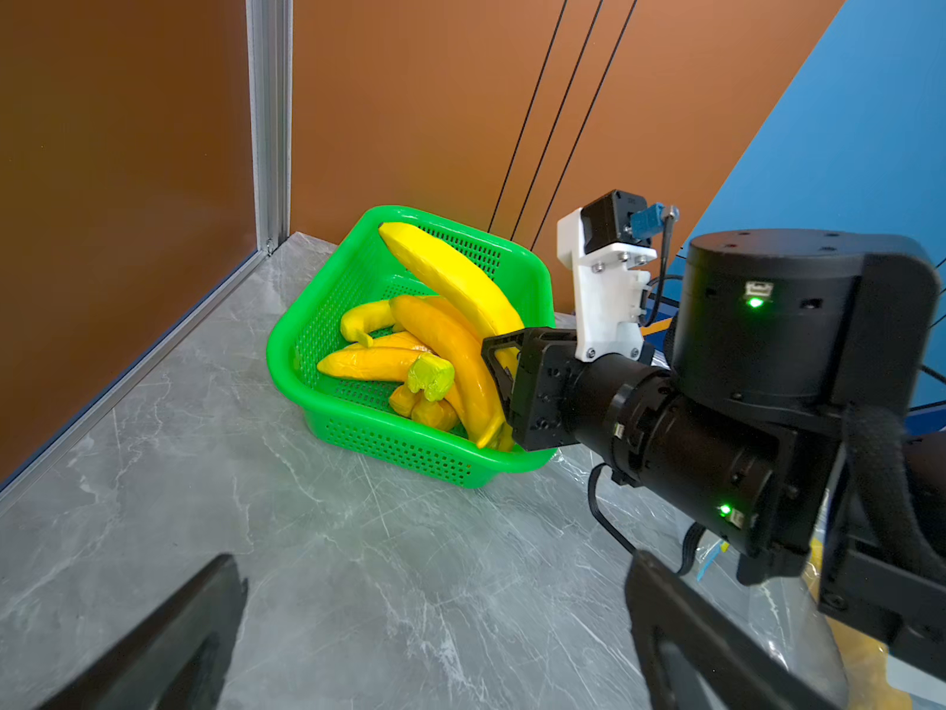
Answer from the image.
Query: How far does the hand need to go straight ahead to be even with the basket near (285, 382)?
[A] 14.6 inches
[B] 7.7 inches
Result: B
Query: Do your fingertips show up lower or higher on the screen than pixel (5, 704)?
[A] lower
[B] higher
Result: B
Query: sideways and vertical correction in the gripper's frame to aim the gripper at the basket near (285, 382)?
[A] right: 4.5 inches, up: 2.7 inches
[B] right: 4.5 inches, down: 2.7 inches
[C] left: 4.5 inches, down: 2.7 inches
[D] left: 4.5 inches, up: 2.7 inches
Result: C
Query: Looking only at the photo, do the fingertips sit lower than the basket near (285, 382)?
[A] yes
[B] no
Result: A
